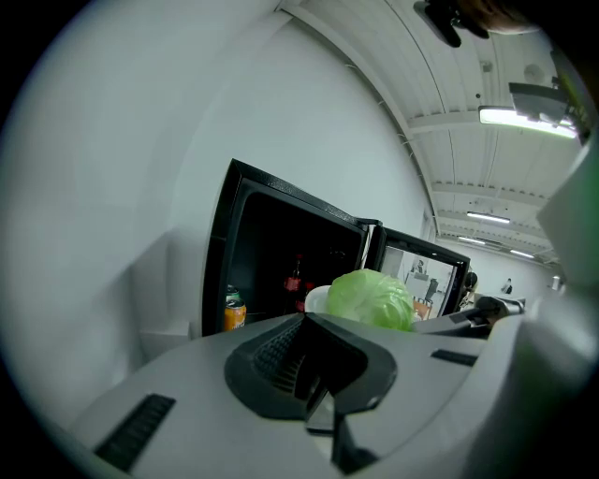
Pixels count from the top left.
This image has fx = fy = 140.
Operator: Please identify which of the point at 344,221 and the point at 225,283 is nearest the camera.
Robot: point at 225,283
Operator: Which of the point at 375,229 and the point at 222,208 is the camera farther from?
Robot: point at 375,229
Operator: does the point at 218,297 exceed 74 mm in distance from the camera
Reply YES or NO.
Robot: YES
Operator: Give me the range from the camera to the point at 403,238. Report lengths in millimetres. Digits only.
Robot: 317
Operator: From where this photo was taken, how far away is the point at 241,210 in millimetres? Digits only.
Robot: 174
